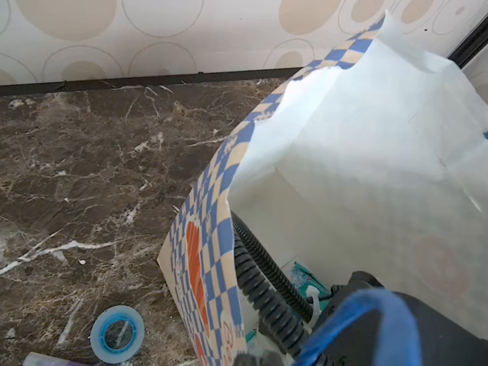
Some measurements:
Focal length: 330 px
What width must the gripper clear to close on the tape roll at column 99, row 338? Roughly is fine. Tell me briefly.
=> Looks like 2 inches.
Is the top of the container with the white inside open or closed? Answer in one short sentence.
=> Its top is open.
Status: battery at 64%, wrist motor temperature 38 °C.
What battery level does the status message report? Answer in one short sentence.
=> The battery is at 64%.
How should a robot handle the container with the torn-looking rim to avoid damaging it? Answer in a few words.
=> Gently, without tearing the rim.
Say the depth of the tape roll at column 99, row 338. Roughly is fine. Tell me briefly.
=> It's about 13 inches away.
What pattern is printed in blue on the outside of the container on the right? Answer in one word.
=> Checkered
